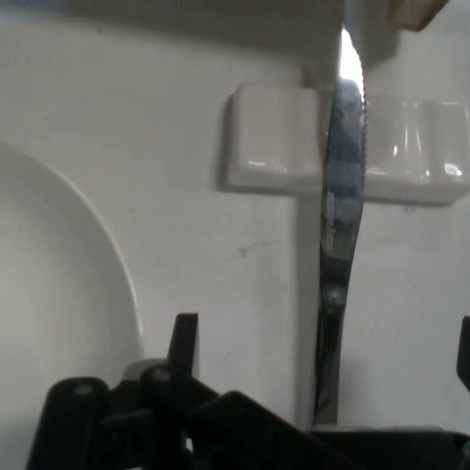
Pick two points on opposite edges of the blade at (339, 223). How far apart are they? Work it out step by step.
Physical size ~ 1.5 cm
Edge pixels: (321, 223), (358, 225)
Apparent size = sqrt((358 - 321)**2 + (225 - 223)**2) = 37 px
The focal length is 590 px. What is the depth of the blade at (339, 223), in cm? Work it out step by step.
Depth = focal length * physical size / apparent size = 590 * 1.5 / 37 = 23.9 cm
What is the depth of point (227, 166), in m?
0.257
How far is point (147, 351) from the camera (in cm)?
23.4
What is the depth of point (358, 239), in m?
0.255
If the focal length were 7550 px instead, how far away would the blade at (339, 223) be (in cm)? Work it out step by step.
Depth = focal length * physical size / apparent size = 7550 * 1.5 / 37 = 306.1 cm
